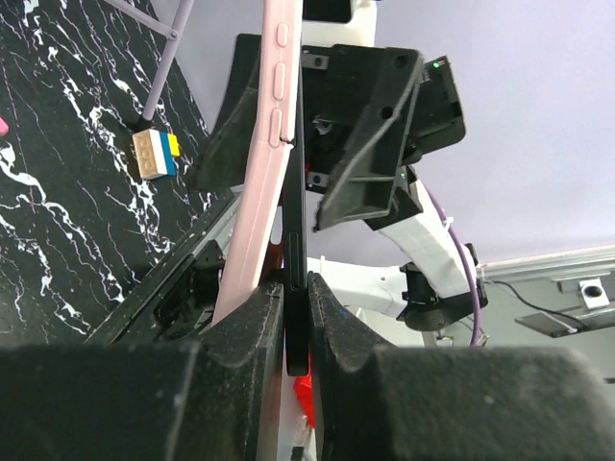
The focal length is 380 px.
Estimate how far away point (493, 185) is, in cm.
70.5
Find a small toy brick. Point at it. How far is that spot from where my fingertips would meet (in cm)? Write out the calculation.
Where the fingertips would meet: pixel (295, 279), depth ~ 14.9 cm
Small toy brick: pixel (157, 148), depth ~ 52.9 cm
Ahead = object depth - fingertip depth = 52.9 - 14.9 = 38.0 cm
Right of the fingertips ~ -20.1 cm
Down from the fingertips ~ -13.9 cm
Straight-line distance = sqrt(ahead**2 + right**2 + down**2) = sqrt(38.0**2 + (-20.1)**2 + (-13.9)**2) = 45.2 cm
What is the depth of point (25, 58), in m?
0.401
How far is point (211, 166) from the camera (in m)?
0.225
